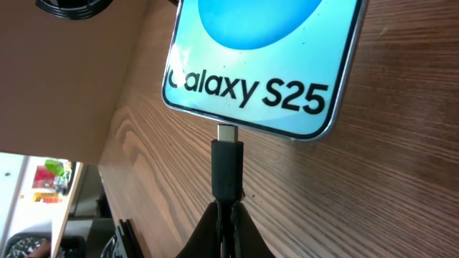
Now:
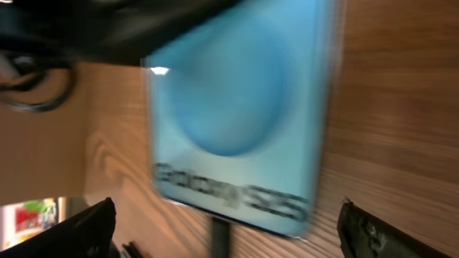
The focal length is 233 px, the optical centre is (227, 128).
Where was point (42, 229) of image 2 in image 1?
[54, 192]
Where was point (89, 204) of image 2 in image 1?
[100, 175]
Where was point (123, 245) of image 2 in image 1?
[120, 220]
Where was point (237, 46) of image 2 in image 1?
out of view
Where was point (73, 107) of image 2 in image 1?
[110, 79]
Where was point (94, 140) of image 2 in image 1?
[120, 114]
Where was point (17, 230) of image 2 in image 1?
[33, 186]
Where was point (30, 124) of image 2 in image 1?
[68, 85]
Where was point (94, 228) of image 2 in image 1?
on the gripper
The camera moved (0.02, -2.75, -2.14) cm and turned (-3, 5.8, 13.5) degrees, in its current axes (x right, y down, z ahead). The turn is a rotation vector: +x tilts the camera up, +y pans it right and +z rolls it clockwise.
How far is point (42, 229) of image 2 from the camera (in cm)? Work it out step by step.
Match in image 1: (54, 192)
Lens distortion: small
Without the rotation = (54, 192) rotated by (3, -5.8, -13.5) degrees = (39, 227)
Shift in x = 39 − 42 = -3 px, too small to triangulate
Depth ≈ 164.0 cm
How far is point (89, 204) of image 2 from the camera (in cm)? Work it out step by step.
Match in image 1: (100, 175)
Lens distortion: small
Without the rotation = (100, 175) rotated by (3, -5.8, -13.5) degrees = (84, 197)
Shift in y = 197 − 204 = -7 px, too small to triangulate
Depth ≈ 69.4 cm
